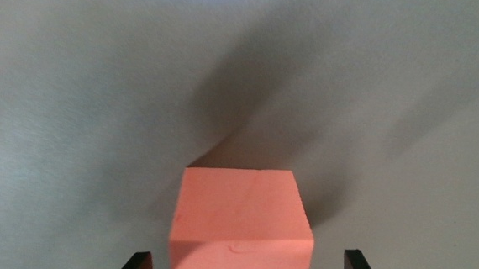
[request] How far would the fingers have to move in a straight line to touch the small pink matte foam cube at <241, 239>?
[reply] About 1.3 in straight-line.
